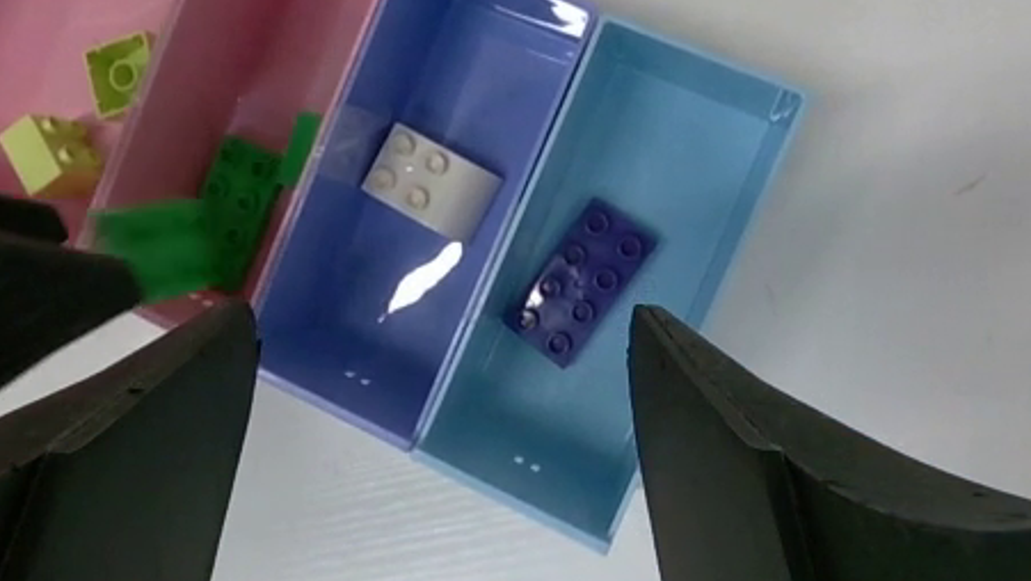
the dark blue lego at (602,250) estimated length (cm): 6.4
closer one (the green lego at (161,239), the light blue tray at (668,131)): green lego
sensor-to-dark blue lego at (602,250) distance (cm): 36.3
